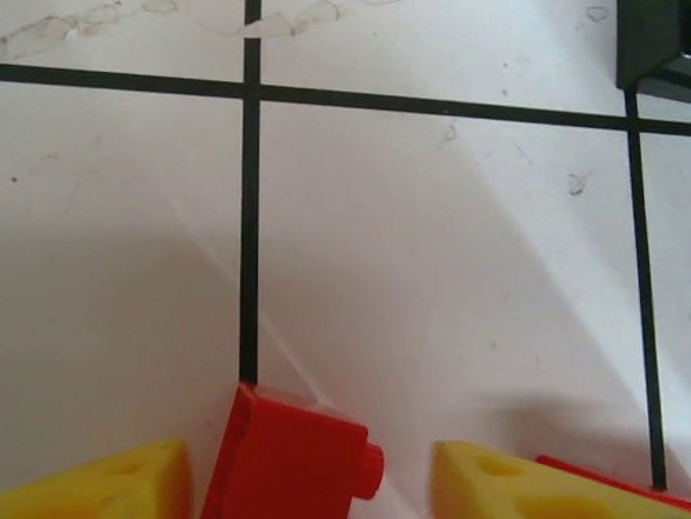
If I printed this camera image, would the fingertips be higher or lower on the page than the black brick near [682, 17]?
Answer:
Lower.
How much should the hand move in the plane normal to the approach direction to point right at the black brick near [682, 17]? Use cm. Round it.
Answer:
Right: 9cm; up: 7cm.
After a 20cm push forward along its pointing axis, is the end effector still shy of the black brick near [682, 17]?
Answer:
No.
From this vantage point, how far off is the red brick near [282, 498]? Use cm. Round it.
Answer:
8cm.
